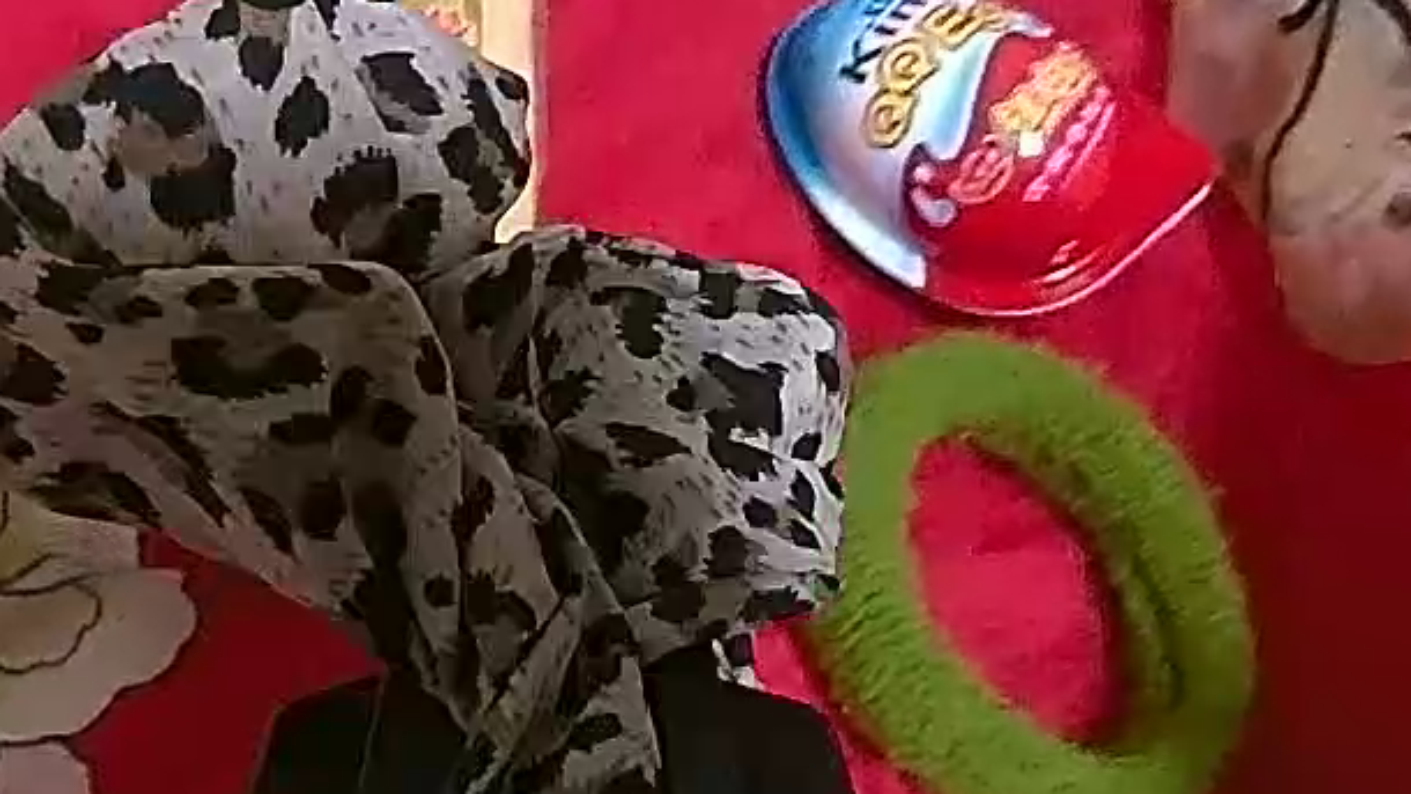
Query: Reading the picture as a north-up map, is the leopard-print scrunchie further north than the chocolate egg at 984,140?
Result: no
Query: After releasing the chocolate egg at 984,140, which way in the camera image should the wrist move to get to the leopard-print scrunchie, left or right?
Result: left
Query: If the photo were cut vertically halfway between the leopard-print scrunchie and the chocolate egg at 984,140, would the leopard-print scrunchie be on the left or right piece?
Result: left
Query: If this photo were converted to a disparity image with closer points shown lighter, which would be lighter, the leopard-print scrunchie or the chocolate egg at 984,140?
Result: the leopard-print scrunchie
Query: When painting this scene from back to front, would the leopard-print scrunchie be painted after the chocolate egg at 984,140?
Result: yes
